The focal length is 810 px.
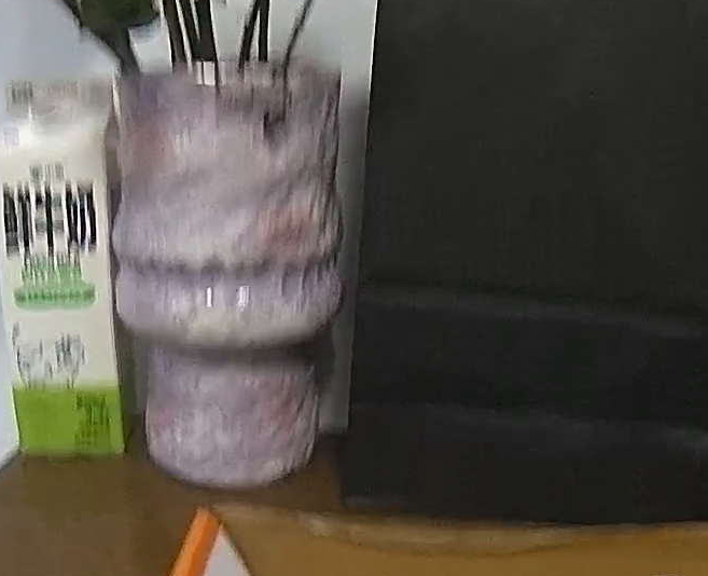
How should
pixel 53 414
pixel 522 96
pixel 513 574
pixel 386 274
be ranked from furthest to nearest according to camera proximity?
1. pixel 53 414
2. pixel 386 274
3. pixel 522 96
4. pixel 513 574

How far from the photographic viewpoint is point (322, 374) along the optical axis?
511 mm

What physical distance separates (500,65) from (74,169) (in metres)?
0.245

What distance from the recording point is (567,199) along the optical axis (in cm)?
39.8

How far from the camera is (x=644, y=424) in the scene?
41.8 cm

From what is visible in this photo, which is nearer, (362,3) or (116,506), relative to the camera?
(116,506)

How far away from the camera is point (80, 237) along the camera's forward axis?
18.11 inches

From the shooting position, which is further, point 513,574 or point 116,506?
point 116,506

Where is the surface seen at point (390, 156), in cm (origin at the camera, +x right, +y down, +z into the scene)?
(1.8, -6.7, 40.5)

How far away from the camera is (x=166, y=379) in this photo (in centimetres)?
46.4

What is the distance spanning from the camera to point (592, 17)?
1.233ft

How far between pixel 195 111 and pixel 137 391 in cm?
21.0

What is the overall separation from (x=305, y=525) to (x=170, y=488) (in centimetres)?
18.0

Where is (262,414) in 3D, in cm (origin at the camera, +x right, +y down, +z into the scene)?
(-5.3, 7.3, 46.2)

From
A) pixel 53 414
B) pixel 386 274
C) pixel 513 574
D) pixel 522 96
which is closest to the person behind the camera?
pixel 513 574

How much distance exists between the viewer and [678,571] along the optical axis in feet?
1.007

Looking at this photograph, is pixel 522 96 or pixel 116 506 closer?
pixel 522 96

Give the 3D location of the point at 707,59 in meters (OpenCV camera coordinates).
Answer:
(0.175, -0.119, 0.366)

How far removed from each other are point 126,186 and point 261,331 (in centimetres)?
11.0

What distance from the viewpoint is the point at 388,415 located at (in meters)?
0.436

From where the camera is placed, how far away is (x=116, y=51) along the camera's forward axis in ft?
1.338

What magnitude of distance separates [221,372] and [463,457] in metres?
0.144

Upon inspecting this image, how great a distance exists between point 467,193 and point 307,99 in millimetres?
96
